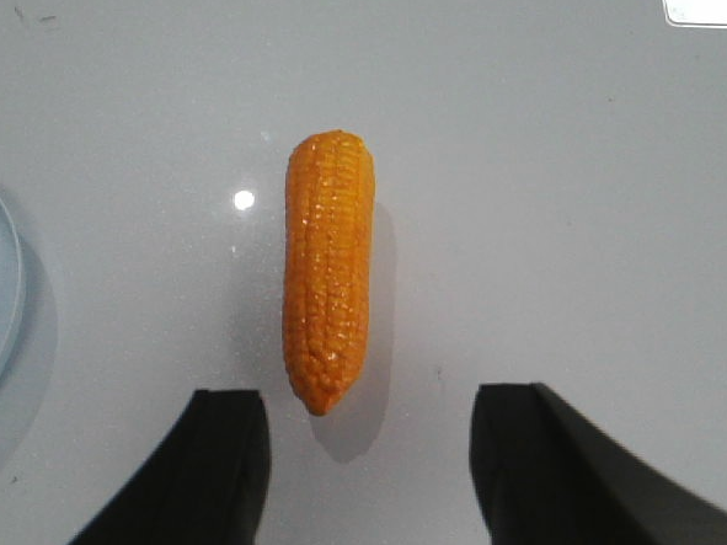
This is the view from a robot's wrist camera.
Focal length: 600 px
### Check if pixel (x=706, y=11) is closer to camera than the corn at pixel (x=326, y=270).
No

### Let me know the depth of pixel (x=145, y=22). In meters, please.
0.384 m

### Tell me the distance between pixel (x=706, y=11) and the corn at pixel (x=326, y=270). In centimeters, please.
29.5 cm

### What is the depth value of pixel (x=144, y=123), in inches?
13.9 in

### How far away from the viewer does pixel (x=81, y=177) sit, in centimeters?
34.0 cm

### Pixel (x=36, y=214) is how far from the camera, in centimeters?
33.1 cm

